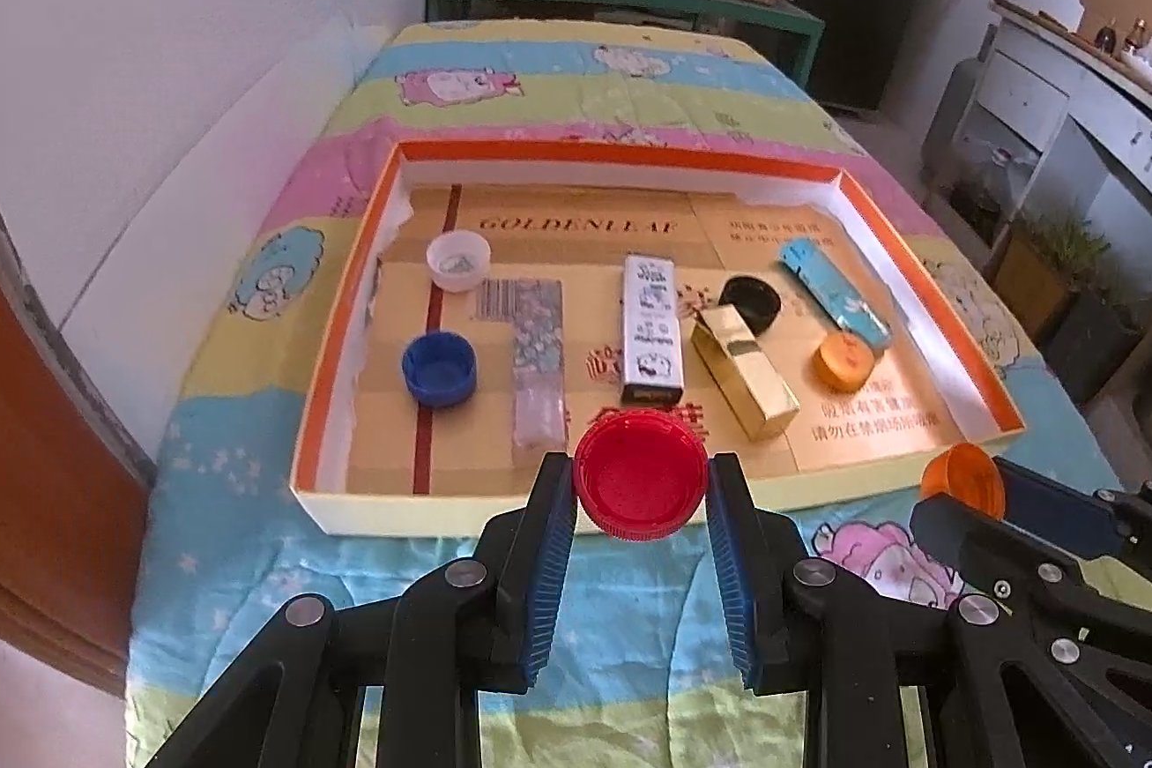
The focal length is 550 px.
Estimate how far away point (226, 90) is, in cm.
21.1
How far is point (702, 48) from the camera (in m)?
0.66
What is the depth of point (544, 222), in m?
0.30
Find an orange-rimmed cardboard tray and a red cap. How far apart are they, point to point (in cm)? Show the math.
Orange-rimmed cardboard tray: pixel (378, 466), depth ~ 18.3 cm
Red cap: pixel (637, 466), depth ~ 12.3 cm
Gap in the image plane ~ 10.0 cm
Depth gap = 18.3 - 12.3 = 6.0 cm
Straight-line distance = sqrt(gap in the image plane**2 + depth gap**2) = sqrt(10.0**2 + 6.0**2) = 11.7 cm
